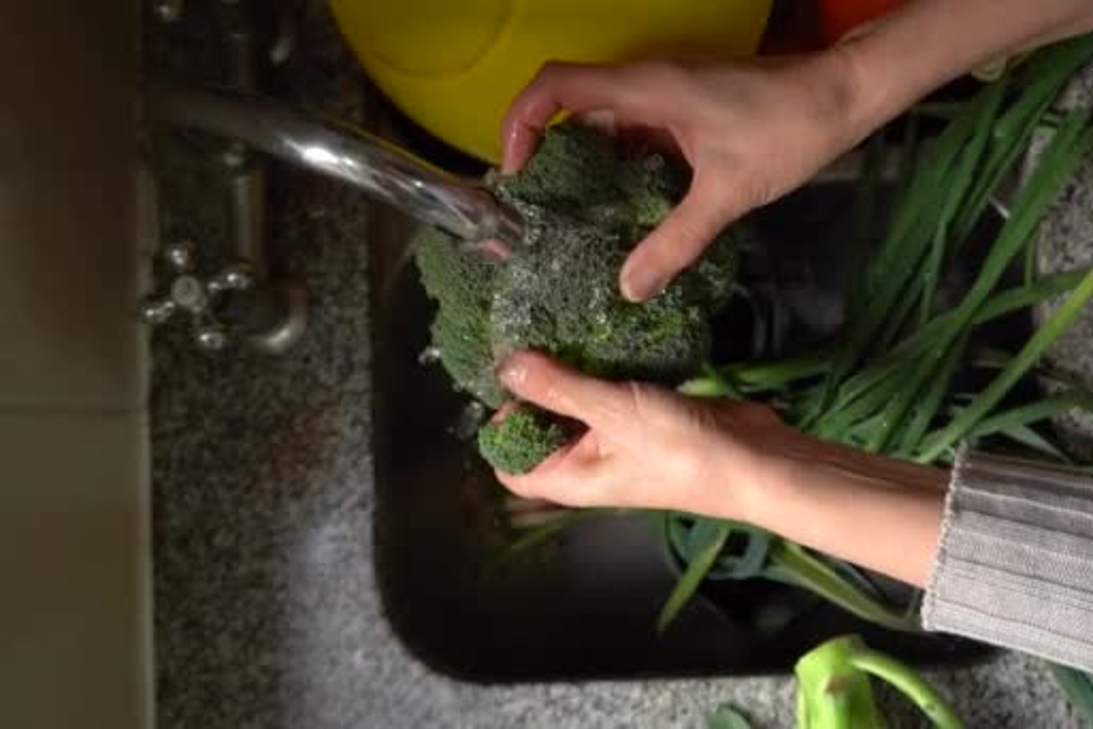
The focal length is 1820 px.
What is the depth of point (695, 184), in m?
0.81
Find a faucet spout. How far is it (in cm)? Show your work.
Pixel: (339, 156)
Endpoints: (148, 88), (523, 229)
Size in pixels = sqrt((523 - 148)^2 + (229 - 88)^2) = 401 px
Physical size: about 17.1 cm
Distance from the camera = focal length * physical size / size in pixels = 1820 * 17.1 / 401 = 77.6 cm
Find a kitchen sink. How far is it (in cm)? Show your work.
Pixel: (595, 555)
Endpoints: (378, 523), (1023, 331)
Size in pixels = sqrt((1023 - 378)^2 + (523 - 331)^2) = 673 px
Physical size: about 40.1 cm
Distance from the camera = focal length * physical size / size in pixels = 1820 * 40.1 / 673 = 108.4 cm
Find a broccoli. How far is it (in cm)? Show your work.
Pixel: (576, 273)
Endpoints: (435, 325), (742, 227)
Size in pixels = sqrt((742 - 435)^2 + (325 - 227)^2) = 322 px
Physical size: about 14.5 cm
Distance from the camera = focal length * physical size / size in pixels = 1820 * 14.5 / 322 = 82.0 cm
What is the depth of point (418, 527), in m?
1.08
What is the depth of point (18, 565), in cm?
84.1
